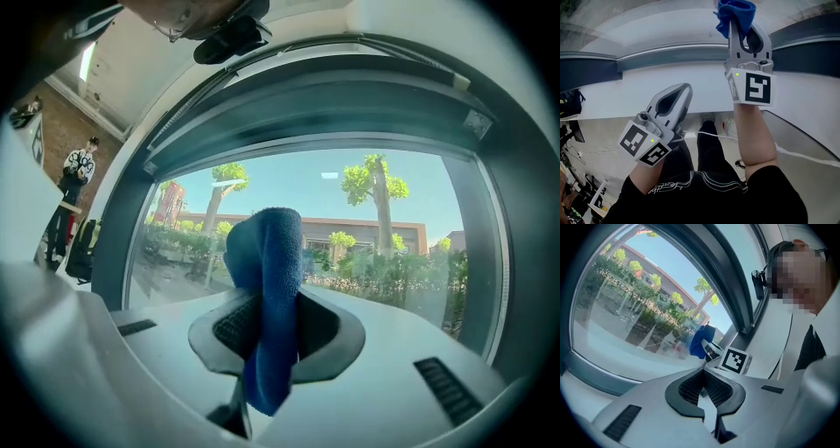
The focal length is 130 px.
depth from camera for point (307,160)
(Unit: centimetres) Around 21.1 cm.
How far is point (243,131) from me, looking through this camera, in centimetres? Around 20.7 cm.
Who's farther from the camera here, point (236,311) or point (239,160)? Point (239,160).
If you stretched a string from point (239,160) straight to point (209,145), how long would it be, in centimetres? Around 7.5 cm.
Can you tell me whether point (209,145) or point (383,136) is closer to the camera? Point (383,136).
